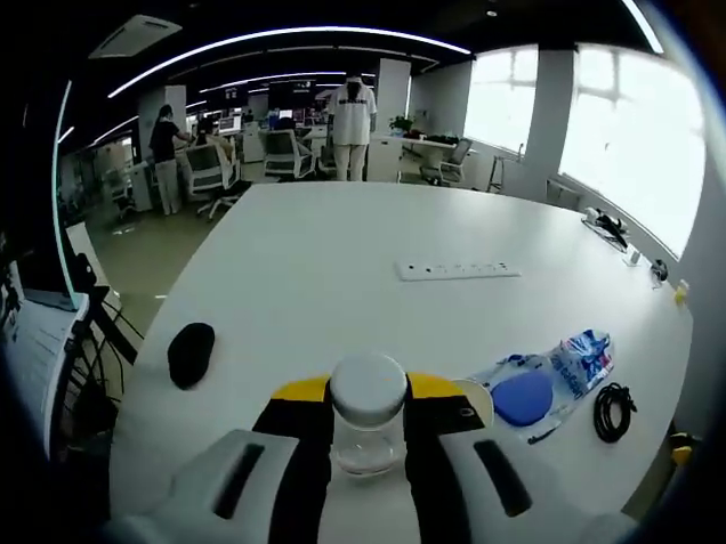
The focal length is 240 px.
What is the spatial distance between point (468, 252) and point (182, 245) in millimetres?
2405

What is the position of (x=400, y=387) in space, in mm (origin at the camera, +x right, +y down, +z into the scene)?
(15, 48, 91)

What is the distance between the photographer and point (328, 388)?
0.10m

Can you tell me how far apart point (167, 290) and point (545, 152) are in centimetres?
410.5

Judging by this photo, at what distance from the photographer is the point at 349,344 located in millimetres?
310

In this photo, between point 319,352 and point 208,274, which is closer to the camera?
point 319,352

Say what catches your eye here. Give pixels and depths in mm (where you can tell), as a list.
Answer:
- blue packet [583, 351]
- white cup [474, 399]
- coiled black cable [614, 408]
- white power strip [459, 272]: 456 mm
- little clear jar [368, 422]
- blue plastic pouch [524, 397]: 223 mm

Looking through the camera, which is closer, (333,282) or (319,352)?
(319,352)

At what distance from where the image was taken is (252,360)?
274 mm

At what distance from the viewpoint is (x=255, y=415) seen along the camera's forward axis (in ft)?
0.71

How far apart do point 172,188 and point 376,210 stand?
10.163 ft

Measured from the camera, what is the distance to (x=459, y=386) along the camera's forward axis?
18.3cm

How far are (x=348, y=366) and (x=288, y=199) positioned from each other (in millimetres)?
722

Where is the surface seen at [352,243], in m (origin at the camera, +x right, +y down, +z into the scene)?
(-0.024, -0.062, 0.519)

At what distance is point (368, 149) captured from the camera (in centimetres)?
276.1

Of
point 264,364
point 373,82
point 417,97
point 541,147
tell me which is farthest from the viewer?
point 417,97

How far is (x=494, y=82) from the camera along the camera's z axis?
257.9cm

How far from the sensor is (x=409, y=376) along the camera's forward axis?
0.10 meters
